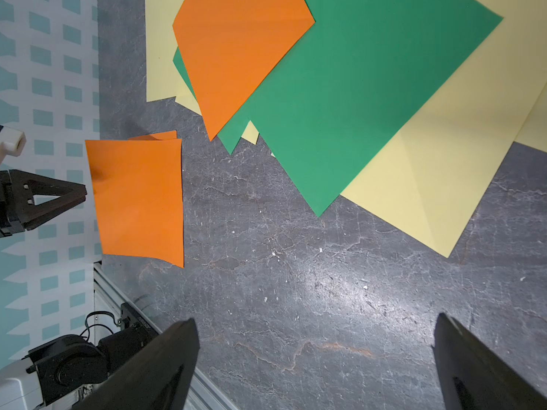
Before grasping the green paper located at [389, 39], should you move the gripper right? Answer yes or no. yes
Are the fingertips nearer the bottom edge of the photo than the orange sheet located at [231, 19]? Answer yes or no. yes
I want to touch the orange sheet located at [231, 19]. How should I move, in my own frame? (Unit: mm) left: 99mm / up: 136mm / forward: 297mm
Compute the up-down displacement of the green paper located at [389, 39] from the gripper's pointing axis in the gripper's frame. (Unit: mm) up: 106mm
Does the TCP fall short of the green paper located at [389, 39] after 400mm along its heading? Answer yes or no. no
